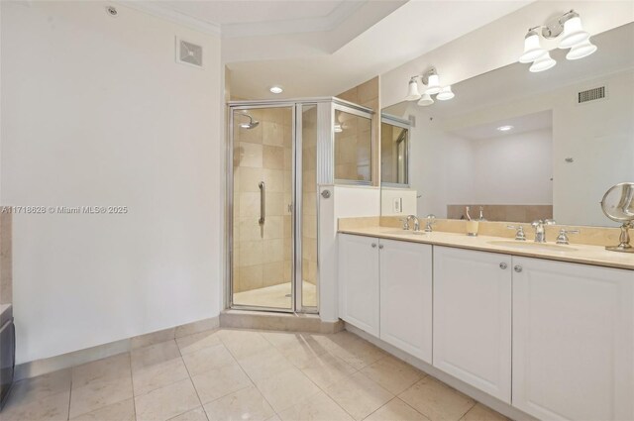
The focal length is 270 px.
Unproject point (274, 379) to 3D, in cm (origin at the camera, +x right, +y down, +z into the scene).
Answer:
(-26, 106, 168)

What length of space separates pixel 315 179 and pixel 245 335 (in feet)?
4.84

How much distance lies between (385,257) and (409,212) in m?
0.73

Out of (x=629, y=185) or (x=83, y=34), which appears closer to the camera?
(x=629, y=185)

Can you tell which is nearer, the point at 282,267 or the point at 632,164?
the point at 632,164

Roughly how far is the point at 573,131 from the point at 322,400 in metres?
2.13

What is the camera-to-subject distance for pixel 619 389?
39.7 inches

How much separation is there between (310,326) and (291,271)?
52 cm

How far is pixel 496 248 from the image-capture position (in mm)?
1358

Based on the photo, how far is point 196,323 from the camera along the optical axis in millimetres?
2285

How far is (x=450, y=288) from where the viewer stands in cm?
152

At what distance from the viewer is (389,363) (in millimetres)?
1865

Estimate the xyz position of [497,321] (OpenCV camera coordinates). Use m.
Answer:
(0.89, 0.55, 1.33)

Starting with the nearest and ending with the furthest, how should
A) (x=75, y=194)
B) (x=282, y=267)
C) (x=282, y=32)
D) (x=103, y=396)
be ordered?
(x=103, y=396) < (x=75, y=194) < (x=282, y=32) < (x=282, y=267)

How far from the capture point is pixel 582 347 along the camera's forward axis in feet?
3.56

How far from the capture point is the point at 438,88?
2172 millimetres

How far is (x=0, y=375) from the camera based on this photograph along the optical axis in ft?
4.79

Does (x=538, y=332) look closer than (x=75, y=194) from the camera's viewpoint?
Yes

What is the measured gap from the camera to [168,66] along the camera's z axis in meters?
2.14

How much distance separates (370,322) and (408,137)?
1.66 meters

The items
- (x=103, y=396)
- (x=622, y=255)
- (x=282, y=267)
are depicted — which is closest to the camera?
(x=622, y=255)

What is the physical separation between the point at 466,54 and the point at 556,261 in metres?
1.65

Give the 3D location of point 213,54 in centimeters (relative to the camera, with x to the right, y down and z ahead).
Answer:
(-91, -136, 235)
